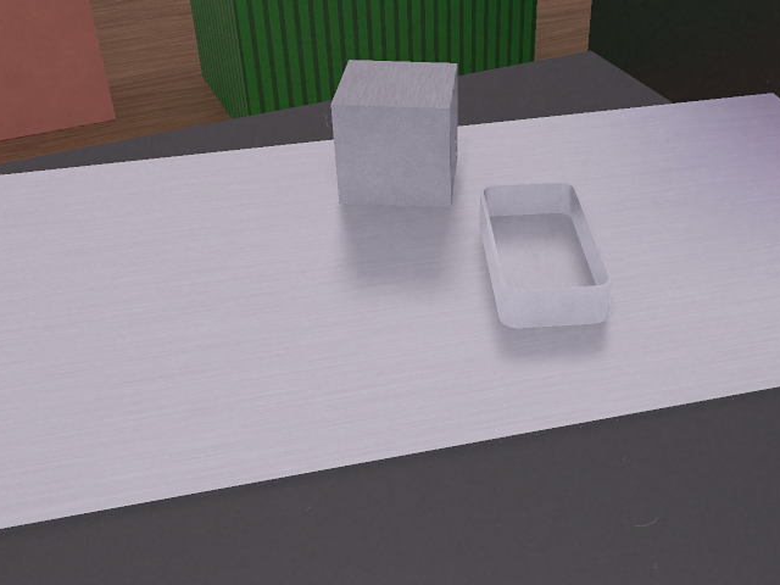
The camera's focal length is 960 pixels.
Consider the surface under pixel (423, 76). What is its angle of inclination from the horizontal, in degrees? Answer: 0
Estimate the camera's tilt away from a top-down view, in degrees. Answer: 54
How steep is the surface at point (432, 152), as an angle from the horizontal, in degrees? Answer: 90
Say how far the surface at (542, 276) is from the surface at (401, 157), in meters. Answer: 0.107
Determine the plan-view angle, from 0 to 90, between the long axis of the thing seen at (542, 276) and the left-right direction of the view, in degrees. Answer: 88
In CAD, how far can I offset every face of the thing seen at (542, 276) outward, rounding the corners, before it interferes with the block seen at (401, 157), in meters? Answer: 0.023
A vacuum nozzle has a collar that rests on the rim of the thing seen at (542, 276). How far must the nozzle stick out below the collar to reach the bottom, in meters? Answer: 0.019
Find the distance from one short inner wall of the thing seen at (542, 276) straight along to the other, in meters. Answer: 0.097
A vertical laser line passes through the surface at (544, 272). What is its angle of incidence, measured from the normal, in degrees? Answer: 0
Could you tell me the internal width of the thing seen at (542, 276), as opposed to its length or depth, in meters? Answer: 0.049
